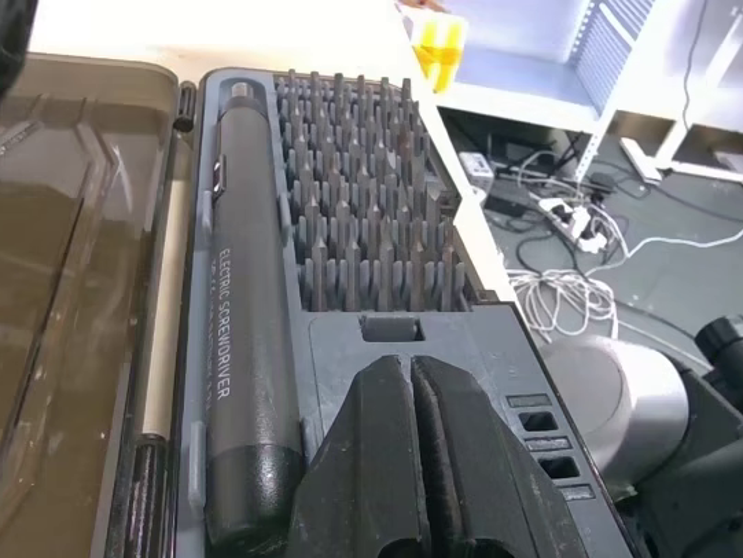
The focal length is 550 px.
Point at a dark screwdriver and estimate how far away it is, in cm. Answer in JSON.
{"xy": [254, 443], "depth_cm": 8.9}
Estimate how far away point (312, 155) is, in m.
0.16
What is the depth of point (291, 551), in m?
0.06
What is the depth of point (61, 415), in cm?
11.4
